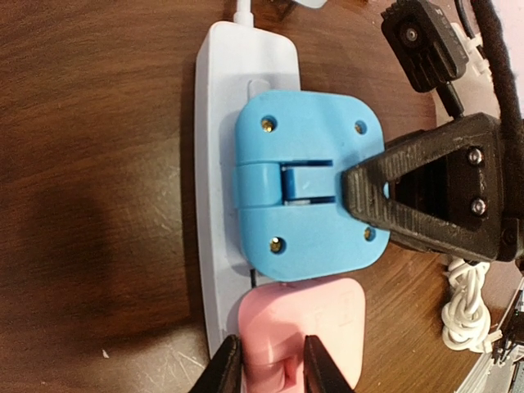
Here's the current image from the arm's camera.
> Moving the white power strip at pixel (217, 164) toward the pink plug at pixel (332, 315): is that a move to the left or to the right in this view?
right
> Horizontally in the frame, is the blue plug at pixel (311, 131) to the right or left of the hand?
right
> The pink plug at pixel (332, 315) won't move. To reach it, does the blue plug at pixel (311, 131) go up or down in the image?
down
